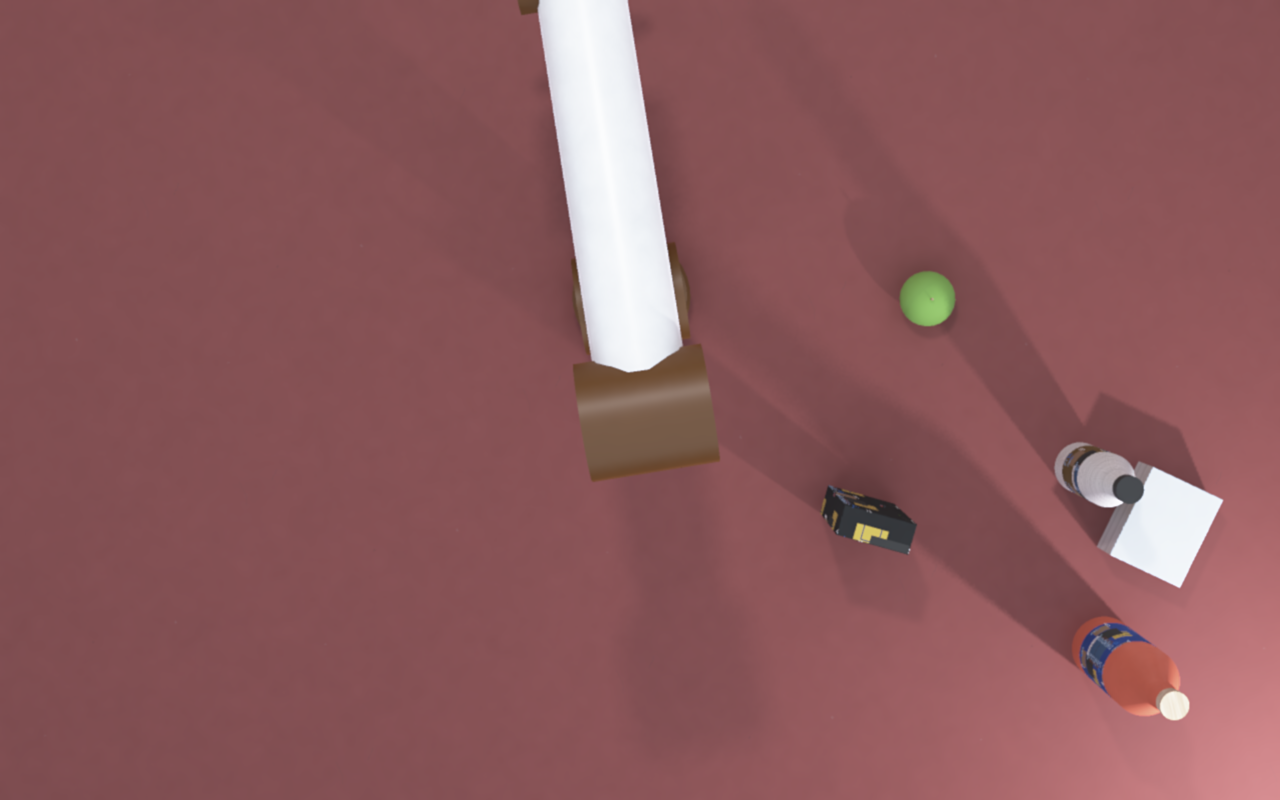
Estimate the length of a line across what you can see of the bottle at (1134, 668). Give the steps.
Physical size ≈ 7.3 cm
Edge pixels: (1110, 696), (1154, 646)
Size in the image = √((1154 - 1110)² + (696 - 646)²) = 67 px
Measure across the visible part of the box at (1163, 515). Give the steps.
Physical size ≈ 11.2 cm
Edge pixels: (1138, 567), (1180, 480)
Size in the image = √((1180 - 1138)² + (567 - 480)²) = 97 px
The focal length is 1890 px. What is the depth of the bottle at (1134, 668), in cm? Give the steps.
Depth = focal length · physical size / size in the image = 1890 · 7.3 / 67 = 205.9 cm
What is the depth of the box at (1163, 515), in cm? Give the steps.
Depth = focal length · physical size / size in the image = 1890 · 11.2 / 97 = 218.2 cm
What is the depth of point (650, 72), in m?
2.214
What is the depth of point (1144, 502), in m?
2.185
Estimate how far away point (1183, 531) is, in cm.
218.7
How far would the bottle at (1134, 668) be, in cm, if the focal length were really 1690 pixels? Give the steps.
Depth = focal length · physical size / size in the image = 1690 · 7.3 / 67 = 184.1 cm
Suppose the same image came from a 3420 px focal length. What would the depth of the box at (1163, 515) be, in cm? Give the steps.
Depth = focal length · physical size / size in the image = 3420 · 11.2 / 97 = 394.9 cm
